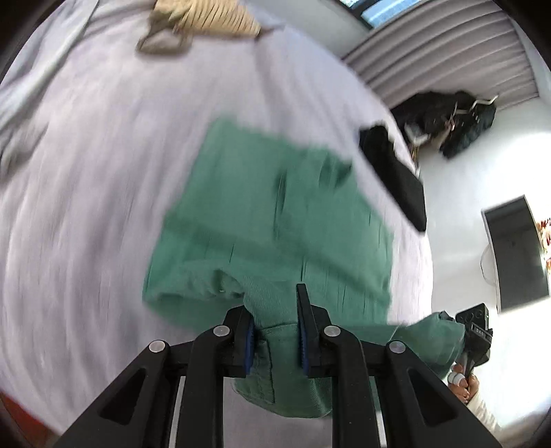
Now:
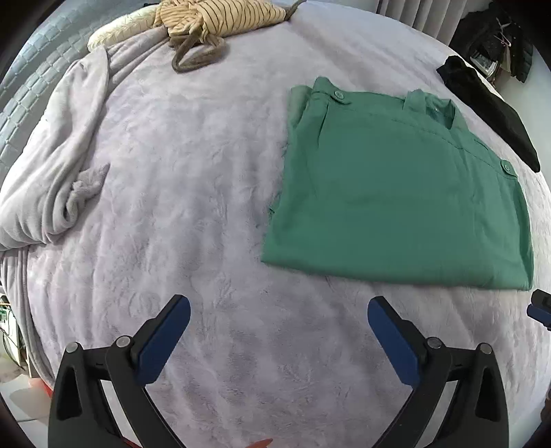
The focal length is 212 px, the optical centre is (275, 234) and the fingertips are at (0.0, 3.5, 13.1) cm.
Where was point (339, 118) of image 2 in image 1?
[239, 157]
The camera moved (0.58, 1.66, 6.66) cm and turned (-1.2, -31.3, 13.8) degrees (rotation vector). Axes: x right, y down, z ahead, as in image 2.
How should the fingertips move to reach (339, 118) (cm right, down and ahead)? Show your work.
In image 1: (239, 157)
Lens distortion: too large to triangulate
Depth by eye: about 24.2 cm
Right of the camera: about 8.5 cm
Down from the camera: about -15.4 cm
Offset = (right, down, depth) - fingertips = (8.5, -15.4, 24.2) - (0.0, 3.5, 13.1) = (8.5, -18.9, 11.1) cm
Is that point where the fingertips would close? no
